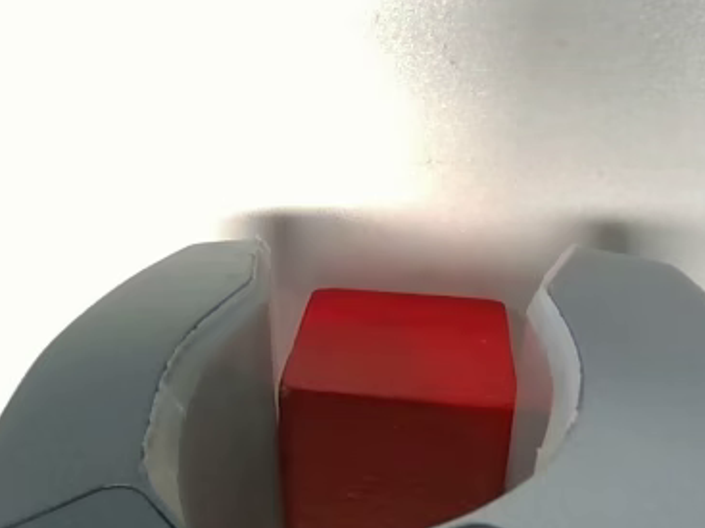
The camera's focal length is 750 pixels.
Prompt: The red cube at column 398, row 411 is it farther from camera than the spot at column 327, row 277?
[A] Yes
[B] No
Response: [B] No

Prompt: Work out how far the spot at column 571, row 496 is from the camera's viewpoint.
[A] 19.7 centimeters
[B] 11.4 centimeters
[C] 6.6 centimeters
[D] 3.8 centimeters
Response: [C] 6.6 centimeters

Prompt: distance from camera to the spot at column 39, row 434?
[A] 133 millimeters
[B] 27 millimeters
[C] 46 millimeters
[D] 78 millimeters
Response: [D] 78 millimeters

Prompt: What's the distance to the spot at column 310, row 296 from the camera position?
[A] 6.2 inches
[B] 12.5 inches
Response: [A] 6.2 inches

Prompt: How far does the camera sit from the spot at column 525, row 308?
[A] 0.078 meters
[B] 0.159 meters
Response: [B] 0.159 meters

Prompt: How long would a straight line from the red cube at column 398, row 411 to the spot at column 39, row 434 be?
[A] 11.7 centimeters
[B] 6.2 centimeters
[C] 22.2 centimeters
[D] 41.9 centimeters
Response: [B] 6.2 centimeters

